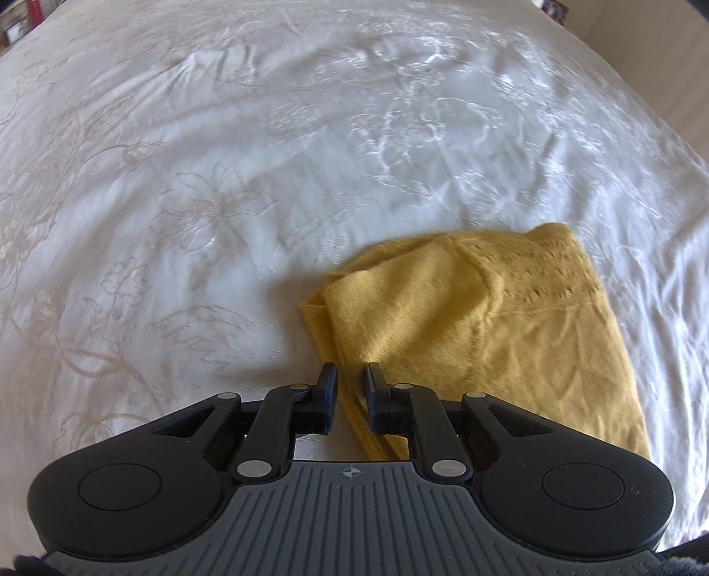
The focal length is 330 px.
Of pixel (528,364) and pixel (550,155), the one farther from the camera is pixel (550,155).
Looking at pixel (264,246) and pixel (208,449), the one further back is pixel (264,246).
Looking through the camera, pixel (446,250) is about 18.9 cm away.
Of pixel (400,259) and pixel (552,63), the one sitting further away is pixel (552,63).
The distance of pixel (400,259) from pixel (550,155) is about 25.3 cm.
